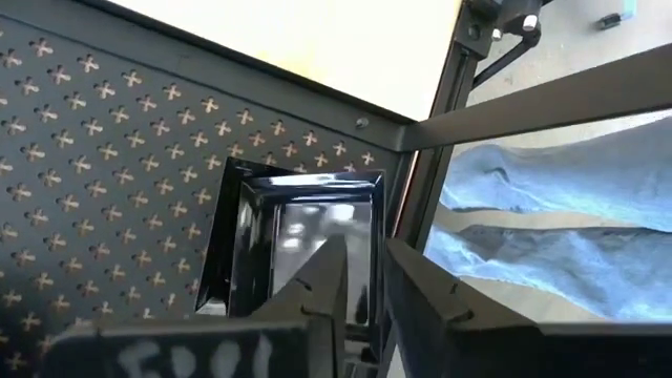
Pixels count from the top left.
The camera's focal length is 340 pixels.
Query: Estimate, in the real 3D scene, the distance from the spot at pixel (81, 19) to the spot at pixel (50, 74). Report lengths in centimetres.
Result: 2.5
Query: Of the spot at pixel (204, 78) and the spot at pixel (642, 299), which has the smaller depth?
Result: spot at pixel (204, 78)
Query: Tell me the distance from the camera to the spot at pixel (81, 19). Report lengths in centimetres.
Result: 13.4
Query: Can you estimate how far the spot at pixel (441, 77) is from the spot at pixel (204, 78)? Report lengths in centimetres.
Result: 12.7
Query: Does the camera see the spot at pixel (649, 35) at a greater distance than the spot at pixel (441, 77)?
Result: yep
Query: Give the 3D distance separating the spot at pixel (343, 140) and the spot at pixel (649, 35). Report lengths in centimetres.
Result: 182.0
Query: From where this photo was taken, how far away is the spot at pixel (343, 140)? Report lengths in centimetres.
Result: 17.2
